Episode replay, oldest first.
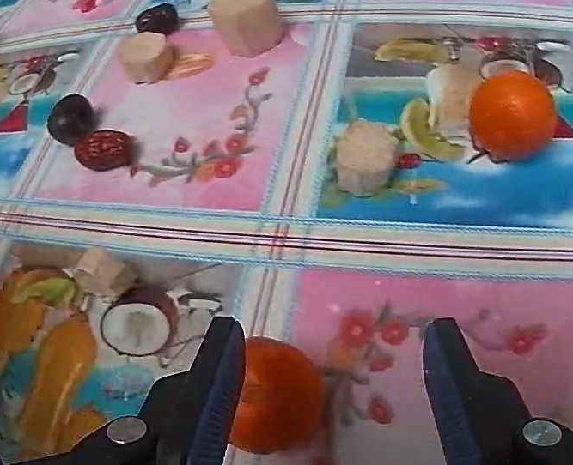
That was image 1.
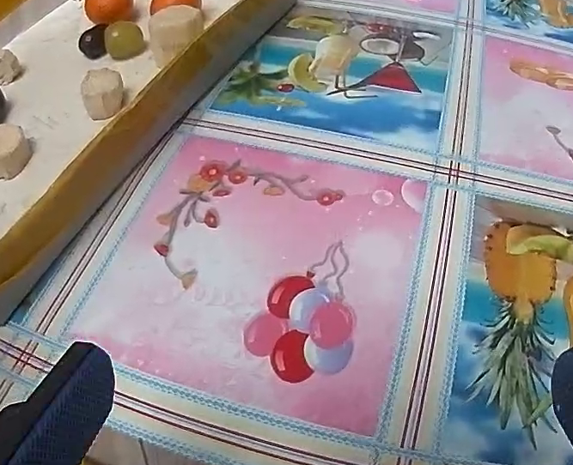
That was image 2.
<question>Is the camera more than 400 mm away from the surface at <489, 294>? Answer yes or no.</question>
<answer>No</answer>
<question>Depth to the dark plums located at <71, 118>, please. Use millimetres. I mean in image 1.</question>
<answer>247 mm</answer>
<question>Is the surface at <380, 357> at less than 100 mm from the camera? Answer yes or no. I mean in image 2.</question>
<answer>No</answer>
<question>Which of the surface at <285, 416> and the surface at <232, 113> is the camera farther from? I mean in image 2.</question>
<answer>The surface at <232, 113></answer>
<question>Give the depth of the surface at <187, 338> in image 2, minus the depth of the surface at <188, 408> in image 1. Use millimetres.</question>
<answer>103 mm</answer>
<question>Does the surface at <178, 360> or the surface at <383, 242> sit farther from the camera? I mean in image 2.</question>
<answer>The surface at <383, 242></answer>
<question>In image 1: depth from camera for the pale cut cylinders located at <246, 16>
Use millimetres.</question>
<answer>247 mm</answer>
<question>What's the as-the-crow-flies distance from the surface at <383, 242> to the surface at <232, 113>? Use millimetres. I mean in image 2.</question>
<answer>112 mm</answer>
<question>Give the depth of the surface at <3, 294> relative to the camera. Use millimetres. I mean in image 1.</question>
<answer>216 mm</answer>
